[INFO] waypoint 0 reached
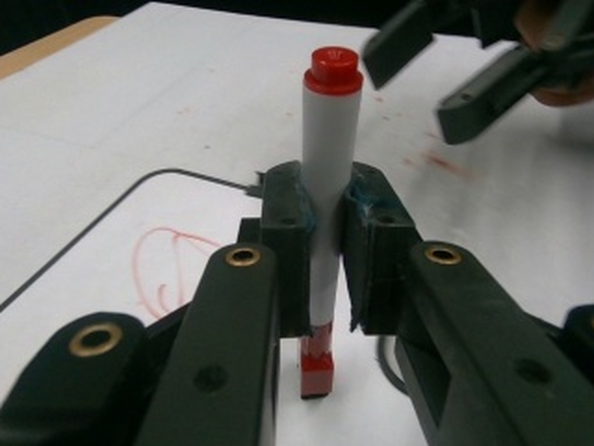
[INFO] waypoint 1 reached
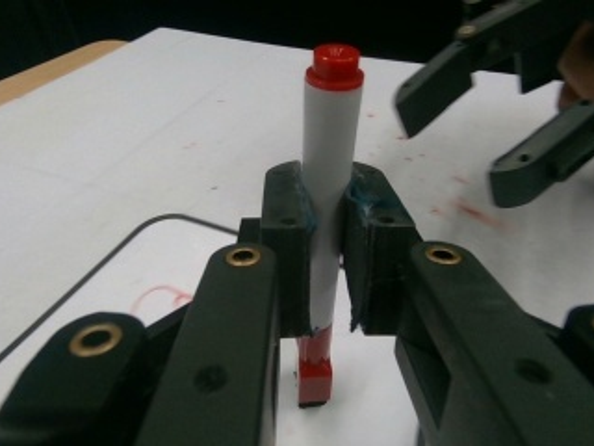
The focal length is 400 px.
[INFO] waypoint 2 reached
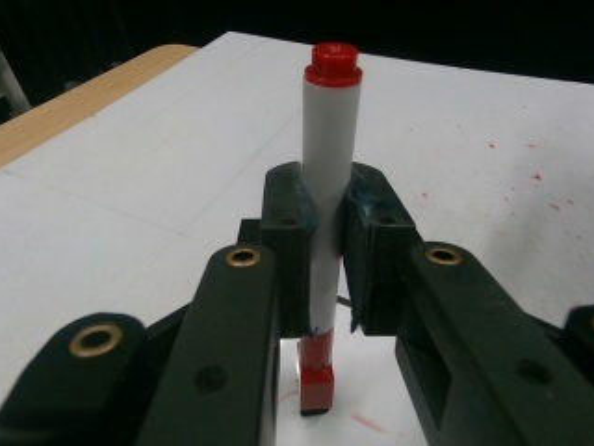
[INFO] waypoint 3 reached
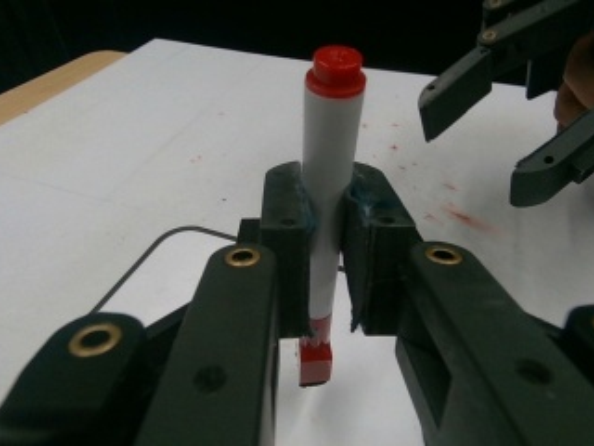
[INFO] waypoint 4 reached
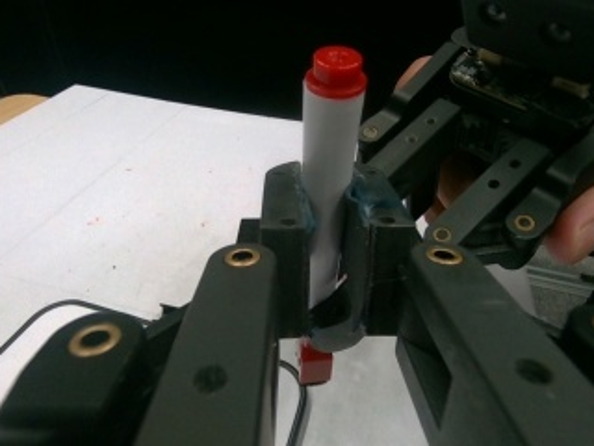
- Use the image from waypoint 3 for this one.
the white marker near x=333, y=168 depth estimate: 9.3 centimeters
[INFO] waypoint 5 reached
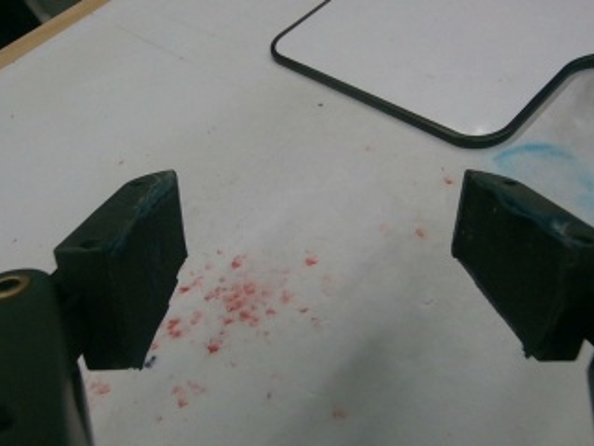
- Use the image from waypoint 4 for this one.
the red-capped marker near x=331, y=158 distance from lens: 9.2 centimeters
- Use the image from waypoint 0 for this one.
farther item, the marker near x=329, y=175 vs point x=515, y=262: point x=515, y=262
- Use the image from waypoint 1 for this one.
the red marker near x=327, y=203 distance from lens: 9.6 centimeters
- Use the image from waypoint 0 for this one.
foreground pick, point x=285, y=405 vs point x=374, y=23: point x=285, y=405
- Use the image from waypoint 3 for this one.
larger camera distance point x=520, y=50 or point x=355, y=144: point x=520, y=50
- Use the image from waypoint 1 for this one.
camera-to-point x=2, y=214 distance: 23.2 centimeters
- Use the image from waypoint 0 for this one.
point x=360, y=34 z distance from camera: 42.0 centimeters
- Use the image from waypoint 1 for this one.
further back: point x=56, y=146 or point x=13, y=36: point x=13, y=36
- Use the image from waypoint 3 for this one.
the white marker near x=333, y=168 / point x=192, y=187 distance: 20.2 centimeters
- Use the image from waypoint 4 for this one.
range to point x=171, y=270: 26.6 centimeters
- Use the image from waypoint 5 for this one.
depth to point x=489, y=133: 17.8 centimeters
